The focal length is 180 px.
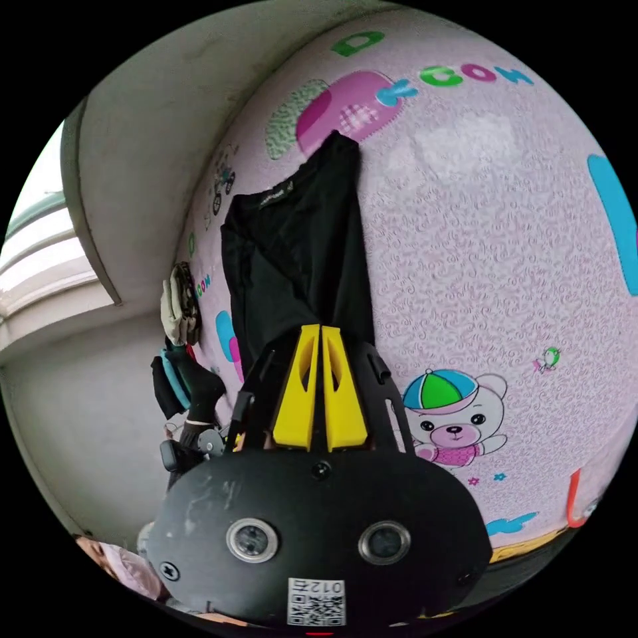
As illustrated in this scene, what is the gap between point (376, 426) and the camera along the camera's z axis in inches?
2.41

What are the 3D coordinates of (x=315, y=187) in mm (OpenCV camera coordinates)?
(-2, -119, 136)

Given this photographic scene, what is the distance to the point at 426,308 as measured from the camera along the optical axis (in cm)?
12.0

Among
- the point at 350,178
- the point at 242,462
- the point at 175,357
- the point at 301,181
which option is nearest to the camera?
the point at 242,462

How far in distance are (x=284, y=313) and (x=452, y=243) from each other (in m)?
0.17

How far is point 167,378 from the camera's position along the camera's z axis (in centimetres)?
62.9

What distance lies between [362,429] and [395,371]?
10.1 centimetres

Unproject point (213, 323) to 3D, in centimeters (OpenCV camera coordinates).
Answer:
(-26.9, -0.1, 43.4)

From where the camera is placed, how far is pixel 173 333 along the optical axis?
1.565 ft

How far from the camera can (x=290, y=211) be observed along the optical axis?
178mm

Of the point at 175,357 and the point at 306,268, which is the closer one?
the point at 306,268

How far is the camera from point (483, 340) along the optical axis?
96 mm

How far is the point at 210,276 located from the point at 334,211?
371 mm

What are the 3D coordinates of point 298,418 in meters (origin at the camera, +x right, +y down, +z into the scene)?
(-0.007, 0.035, 0.064)

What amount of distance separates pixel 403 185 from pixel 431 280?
7.4 cm

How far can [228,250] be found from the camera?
253mm

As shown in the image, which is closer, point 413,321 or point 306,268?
point 413,321

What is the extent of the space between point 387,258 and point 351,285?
3.6 cm

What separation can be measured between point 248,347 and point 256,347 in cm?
2.8

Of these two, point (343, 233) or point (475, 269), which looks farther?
point (343, 233)

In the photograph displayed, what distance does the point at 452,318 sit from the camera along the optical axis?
10.9 cm

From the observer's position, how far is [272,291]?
21.4 centimetres

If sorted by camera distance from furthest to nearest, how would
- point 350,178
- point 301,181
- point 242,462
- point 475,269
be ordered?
point 301,181 → point 350,178 → point 475,269 → point 242,462
